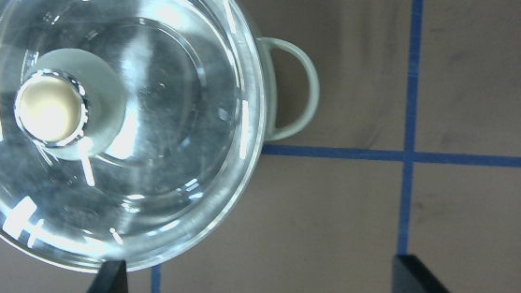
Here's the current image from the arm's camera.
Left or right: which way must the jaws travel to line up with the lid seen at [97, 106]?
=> left
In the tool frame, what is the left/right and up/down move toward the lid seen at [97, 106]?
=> left 3.4 in, then up 2.0 in
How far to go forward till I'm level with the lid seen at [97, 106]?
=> 4.0 in
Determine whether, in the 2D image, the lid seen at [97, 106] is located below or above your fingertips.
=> above
